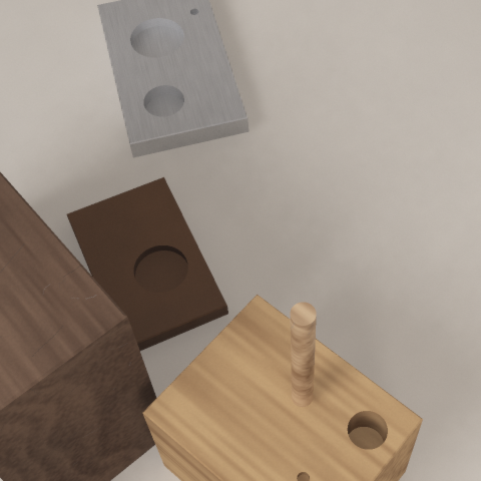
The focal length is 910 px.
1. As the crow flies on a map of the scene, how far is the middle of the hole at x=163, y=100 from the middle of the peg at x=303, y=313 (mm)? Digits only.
188
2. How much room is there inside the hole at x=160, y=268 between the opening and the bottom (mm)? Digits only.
5
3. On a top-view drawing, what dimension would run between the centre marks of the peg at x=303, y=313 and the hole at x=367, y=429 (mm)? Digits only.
25
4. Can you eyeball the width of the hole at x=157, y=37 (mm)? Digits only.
28
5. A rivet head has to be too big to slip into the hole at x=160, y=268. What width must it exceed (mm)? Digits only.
24
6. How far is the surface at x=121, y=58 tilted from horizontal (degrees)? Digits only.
0
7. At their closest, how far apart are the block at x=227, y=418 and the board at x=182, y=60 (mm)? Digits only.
121
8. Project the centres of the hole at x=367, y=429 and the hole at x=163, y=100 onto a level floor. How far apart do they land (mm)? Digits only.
207
